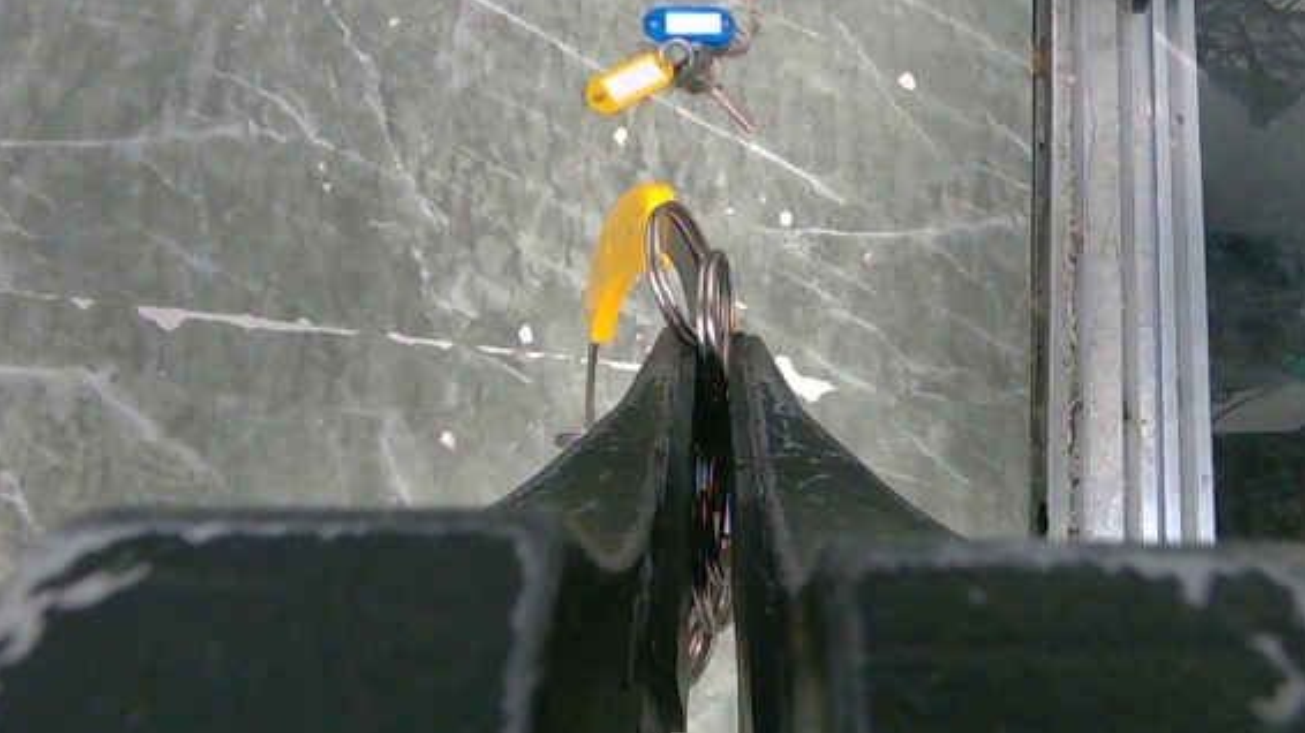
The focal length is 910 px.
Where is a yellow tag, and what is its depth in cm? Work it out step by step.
Location: (644, 74)
Endpoints: (589, 103), (669, 63)
Size in the image = √((669 - 589)² + (103 - 63)²) = 89 px
Real size ≈ 4.7 cm
Depth = focal length · real size / size in the image = 910 · 4.7 / 89 = 48.1 cm
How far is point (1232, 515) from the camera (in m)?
0.458
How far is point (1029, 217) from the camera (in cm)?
48.6
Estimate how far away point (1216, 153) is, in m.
0.514
